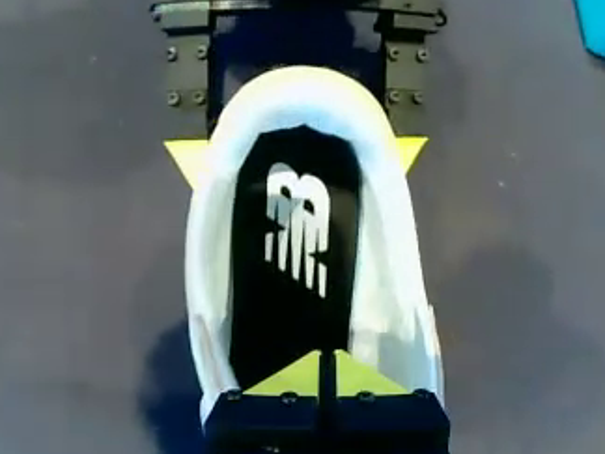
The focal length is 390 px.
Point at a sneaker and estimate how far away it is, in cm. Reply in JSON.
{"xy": [305, 268], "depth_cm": 17.8}
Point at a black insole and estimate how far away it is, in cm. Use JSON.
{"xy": [295, 215], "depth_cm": 17.6}
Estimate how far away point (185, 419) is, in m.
0.205
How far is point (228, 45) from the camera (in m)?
0.219
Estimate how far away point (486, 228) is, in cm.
23.3
